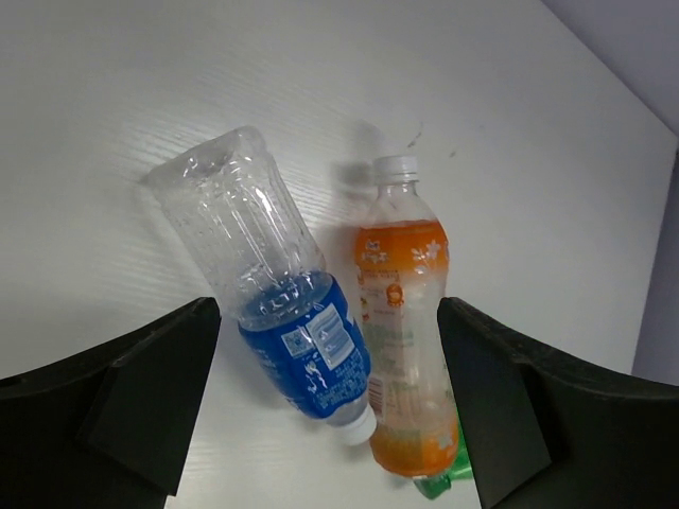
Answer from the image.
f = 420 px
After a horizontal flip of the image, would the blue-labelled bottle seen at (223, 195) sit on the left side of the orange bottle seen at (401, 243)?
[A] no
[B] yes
[A] no
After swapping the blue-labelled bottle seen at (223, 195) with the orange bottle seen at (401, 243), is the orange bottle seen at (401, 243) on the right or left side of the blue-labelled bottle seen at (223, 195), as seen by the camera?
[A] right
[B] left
[B] left
